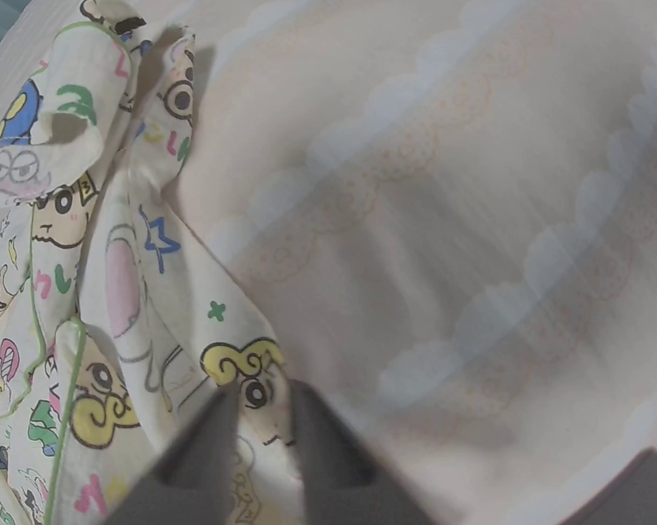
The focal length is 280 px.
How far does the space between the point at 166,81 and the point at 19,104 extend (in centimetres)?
6.9

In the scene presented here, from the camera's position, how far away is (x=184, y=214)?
3.98 inches

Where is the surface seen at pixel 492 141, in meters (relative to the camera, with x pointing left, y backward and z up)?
(-0.058, -0.087, 0.040)

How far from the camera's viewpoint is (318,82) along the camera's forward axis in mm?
98

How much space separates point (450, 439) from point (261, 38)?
178mm

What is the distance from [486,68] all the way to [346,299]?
0.101m

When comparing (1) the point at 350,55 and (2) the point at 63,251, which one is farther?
(1) the point at 350,55

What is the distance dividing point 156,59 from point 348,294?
12.2 cm

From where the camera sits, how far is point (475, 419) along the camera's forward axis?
8.2 cm

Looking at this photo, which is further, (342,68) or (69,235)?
(342,68)

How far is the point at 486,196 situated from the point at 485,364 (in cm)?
5.2

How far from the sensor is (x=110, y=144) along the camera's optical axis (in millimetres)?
75

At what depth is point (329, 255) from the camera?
0.307ft

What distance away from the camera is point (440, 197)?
8.9 centimetres

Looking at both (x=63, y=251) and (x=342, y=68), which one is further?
(x=342, y=68)

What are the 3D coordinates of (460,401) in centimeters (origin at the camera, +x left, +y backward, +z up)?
(-4.3, -8.3, -4.3)

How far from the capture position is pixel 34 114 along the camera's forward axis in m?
0.059

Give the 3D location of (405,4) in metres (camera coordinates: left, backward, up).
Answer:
(-0.041, -0.094, 0.111)

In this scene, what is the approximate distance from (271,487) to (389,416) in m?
0.051

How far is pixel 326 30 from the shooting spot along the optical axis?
3.90 inches

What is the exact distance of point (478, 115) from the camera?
0.088 metres
